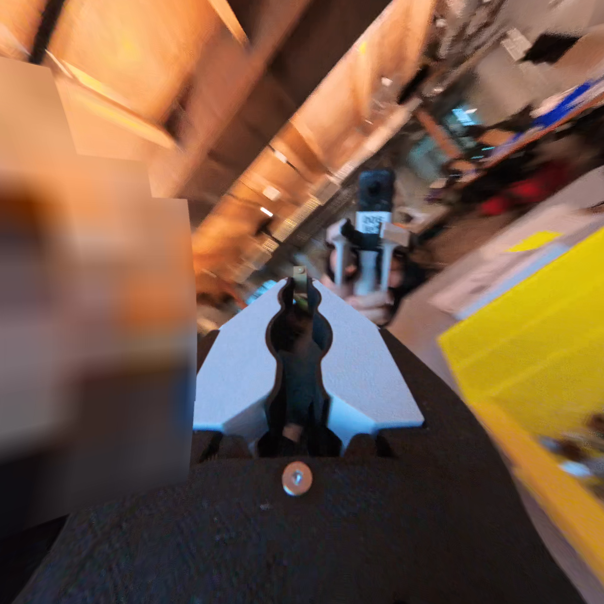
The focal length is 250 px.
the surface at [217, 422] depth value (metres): 0.06
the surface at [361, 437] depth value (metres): 0.06
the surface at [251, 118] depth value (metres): 3.13
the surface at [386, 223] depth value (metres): 0.20
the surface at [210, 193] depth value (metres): 3.73
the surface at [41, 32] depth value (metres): 1.58
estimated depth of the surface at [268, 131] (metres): 3.53
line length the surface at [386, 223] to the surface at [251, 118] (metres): 3.74
